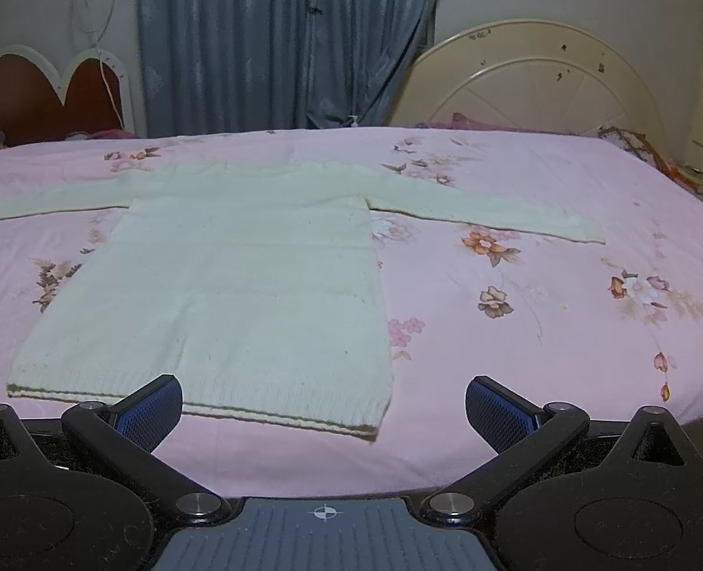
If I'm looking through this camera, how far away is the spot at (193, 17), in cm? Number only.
149.8
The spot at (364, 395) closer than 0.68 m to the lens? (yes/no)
Yes.
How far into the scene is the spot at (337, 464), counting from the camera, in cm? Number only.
27.7
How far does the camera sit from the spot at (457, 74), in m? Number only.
1.781
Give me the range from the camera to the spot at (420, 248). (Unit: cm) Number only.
51.4
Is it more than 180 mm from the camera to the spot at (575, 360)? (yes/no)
Yes.
